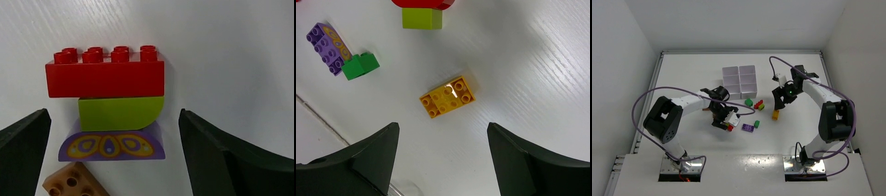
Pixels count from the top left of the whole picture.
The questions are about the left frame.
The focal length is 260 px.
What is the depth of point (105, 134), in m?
0.15
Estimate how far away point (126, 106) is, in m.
0.14
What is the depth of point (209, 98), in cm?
16.9
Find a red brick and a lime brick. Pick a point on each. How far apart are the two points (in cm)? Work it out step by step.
Red brick: at (105, 75), depth ≈ 13.9 cm
Lime brick: at (120, 112), depth ≈ 14.4 cm
Gap in the image plane ≈ 2.2 cm
Depth gap = 14.4 − 13.9 = 0.5 cm
Total distance = √(gap in the image plane² + depth gap²) = √(2.2² + 0.5²) = 2.3 cm
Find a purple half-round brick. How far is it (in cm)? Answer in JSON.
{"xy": [112, 146], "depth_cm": 14.9}
